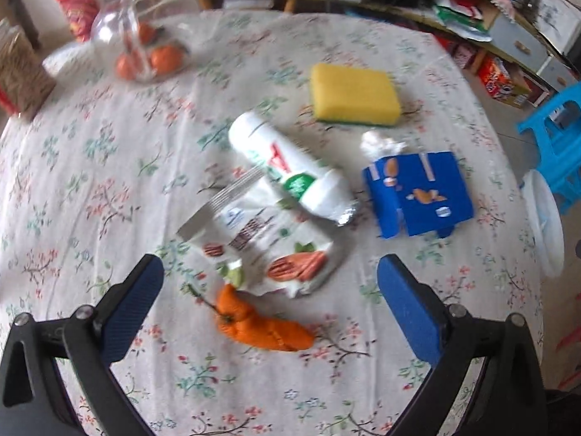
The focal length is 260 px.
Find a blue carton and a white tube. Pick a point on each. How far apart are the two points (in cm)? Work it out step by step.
Blue carton: pixel (416, 194), depth ~ 18.7 cm
White tube: pixel (291, 165), depth ~ 18.3 cm
Gap across the image ~ 10.8 cm
Depth gap = 18.7 - 18.3 = 0.4 cm
Distance = sqrt(gap across the image**2 + depth gap**2) = sqrt(10.8**2 + 0.4**2) = 10.8 cm
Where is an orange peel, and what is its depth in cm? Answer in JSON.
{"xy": [262, 327], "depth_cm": 14.9}
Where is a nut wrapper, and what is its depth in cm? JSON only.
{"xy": [262, 248], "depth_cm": 18.3}
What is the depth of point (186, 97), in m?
0.242
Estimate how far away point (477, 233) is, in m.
0.195
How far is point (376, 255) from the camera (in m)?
0.188
